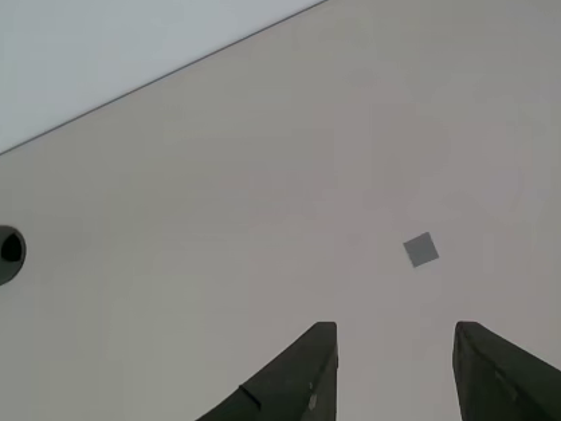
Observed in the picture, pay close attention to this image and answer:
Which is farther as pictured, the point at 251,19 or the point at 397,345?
the point at 251,19

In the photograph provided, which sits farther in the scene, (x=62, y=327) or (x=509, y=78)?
(x=62, y=327)

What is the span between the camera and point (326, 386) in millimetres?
80

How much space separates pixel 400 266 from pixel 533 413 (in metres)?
0.37

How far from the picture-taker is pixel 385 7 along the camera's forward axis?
50.4 cm

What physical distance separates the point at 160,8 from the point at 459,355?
1.548 ft

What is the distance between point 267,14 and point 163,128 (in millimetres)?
150

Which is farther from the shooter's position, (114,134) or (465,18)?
(114,134)

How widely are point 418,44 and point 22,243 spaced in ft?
1.41

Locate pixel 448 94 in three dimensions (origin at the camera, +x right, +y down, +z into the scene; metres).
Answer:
(0.148, -0.102, 0.459)

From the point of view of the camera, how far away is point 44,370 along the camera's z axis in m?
0.50

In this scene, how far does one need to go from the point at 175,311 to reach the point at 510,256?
292 millimetres

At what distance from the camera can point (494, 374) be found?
0.08 meters

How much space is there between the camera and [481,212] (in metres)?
0.42

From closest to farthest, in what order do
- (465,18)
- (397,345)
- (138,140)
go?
(397,345) < (465,18) < (138,140)

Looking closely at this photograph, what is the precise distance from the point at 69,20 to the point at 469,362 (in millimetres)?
484

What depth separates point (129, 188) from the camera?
0.54 metres

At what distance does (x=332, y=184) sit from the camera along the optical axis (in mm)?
469

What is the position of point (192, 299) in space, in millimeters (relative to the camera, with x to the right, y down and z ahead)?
(-77, 80, 478)

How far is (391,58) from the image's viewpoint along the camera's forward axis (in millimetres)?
487

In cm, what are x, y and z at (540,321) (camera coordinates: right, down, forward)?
(19.9, 8.4, 37.9)

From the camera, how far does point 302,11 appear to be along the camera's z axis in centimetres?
53.5

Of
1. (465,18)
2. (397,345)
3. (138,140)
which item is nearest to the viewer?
(397,345)
